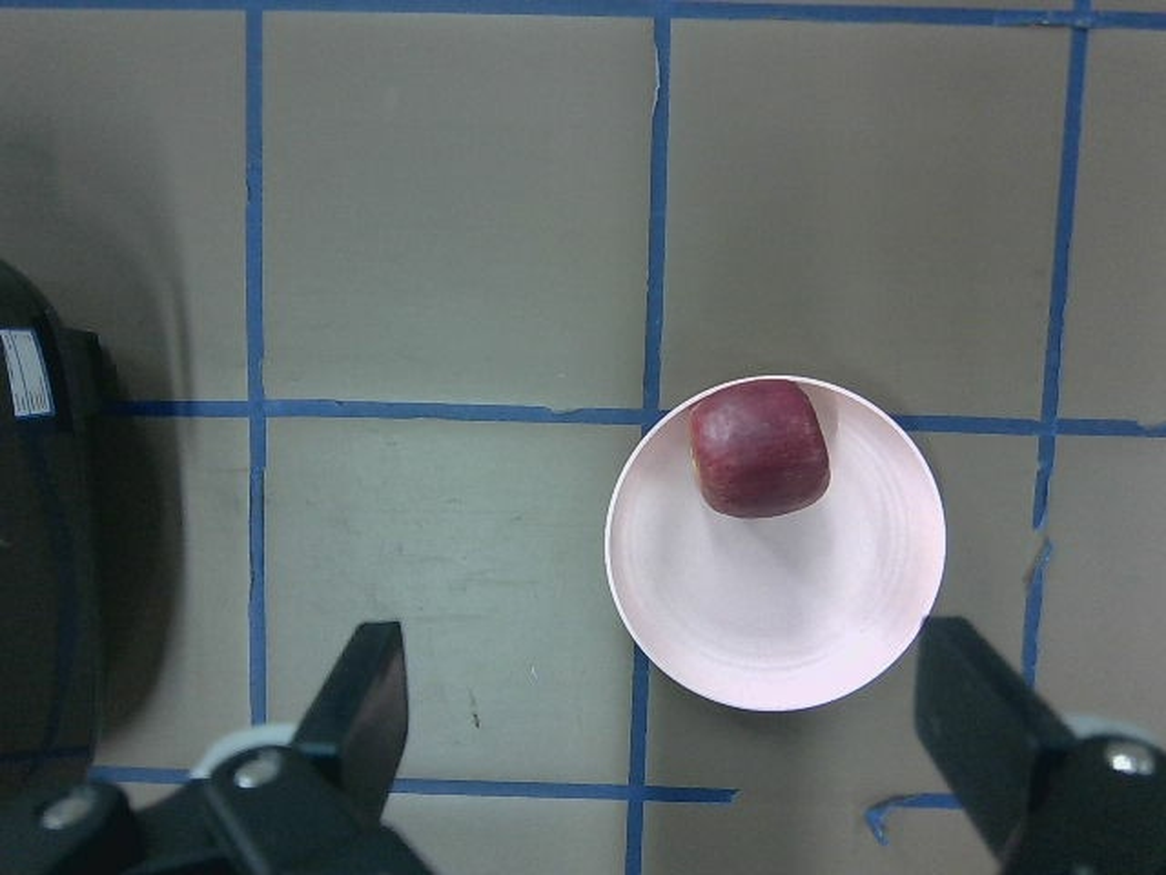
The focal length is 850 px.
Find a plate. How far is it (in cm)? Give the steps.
Pixel: (782, 620)
Edges: (605, 544), (944, 544)
Apparent size = 944 - 605 = 339 px
Physical size: about 19.8 cm
Distance = focal length * physical size / apparent size = 850 * 19.8 / 339 = 49.6 cm
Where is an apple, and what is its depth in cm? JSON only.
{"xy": [760, 449], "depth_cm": 44.4}
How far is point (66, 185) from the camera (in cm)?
50.9
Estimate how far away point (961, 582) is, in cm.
52.5
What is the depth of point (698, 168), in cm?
50.5
